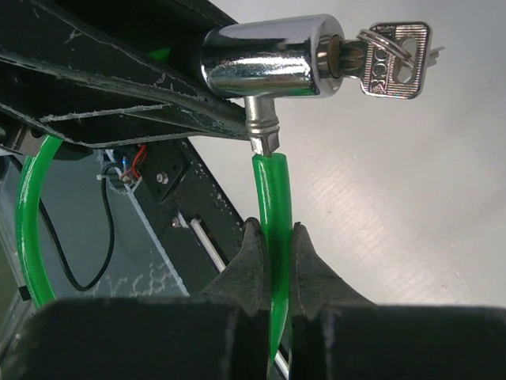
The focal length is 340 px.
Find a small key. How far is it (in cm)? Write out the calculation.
Location: (387, 57)
Edge pixels: (390, 22), (390, 96)
Span in the image = 96 − 22 = 74 px
True span ≈ 1.9 cm
Distance = focal length × true span / span in the image = 340 × 1.9 / 74 = 8.7 cm
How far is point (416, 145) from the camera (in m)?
0.247
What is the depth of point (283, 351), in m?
0.098
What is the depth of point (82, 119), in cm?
12.8
